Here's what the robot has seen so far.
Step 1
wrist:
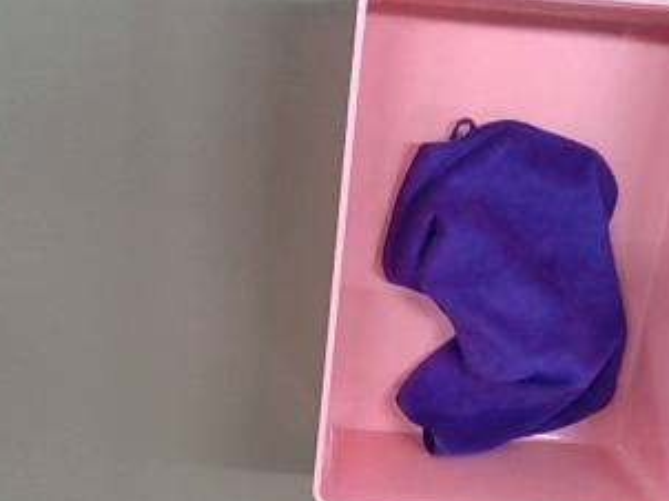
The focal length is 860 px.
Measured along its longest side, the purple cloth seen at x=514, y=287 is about 225 mm.
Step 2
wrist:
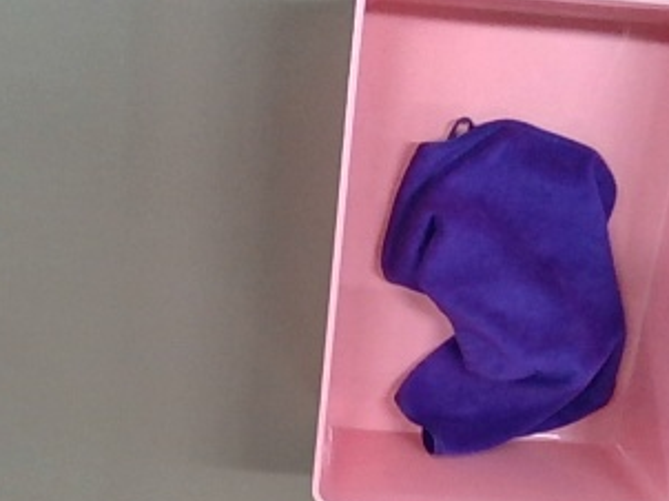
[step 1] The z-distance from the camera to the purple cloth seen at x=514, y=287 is 574 mm.
